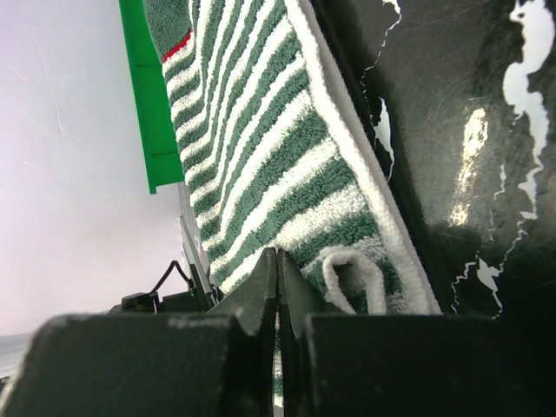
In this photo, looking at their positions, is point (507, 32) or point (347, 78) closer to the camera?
point (507, 32)

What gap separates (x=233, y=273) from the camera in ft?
0.642

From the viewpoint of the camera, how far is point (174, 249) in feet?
2.855

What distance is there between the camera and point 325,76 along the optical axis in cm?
9.8

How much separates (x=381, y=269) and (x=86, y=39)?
763mm

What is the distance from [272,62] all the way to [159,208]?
0.749m

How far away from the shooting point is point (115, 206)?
0.775 metres

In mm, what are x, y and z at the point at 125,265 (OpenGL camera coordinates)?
(-386, -132, -838)

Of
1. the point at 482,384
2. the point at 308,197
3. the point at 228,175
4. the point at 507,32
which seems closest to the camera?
the point at 482,384

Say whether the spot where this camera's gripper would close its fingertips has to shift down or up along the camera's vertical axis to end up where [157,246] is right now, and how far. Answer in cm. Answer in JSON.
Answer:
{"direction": "down", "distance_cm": 6.6}

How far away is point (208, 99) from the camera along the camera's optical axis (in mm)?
202

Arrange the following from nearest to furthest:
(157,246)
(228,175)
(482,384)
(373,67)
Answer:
(482,384)
(373,67)
(228,175)
(157,246)

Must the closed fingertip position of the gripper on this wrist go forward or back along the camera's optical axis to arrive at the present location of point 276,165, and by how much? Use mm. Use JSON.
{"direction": "back", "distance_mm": 19}

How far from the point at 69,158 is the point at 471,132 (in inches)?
31.65

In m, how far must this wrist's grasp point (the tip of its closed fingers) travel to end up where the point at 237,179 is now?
0.046

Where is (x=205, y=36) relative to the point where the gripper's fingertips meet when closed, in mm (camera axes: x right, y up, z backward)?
(-40, 115, -35)

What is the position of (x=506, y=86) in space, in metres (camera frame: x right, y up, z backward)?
(0.040, 0.022, -0.060)

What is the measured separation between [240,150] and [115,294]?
2.747ft

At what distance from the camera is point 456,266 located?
0.077m

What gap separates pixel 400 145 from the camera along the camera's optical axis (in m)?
0.088

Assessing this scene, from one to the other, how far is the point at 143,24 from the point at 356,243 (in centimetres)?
45.7

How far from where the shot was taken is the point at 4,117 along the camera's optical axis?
641 millimetres

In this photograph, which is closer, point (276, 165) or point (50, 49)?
point (276, 165)

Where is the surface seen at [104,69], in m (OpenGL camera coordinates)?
(-0.352, 0.283, -0.670)

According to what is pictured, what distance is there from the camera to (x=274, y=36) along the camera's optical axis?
0.118 metres

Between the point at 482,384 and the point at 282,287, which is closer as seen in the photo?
the point at 482,384
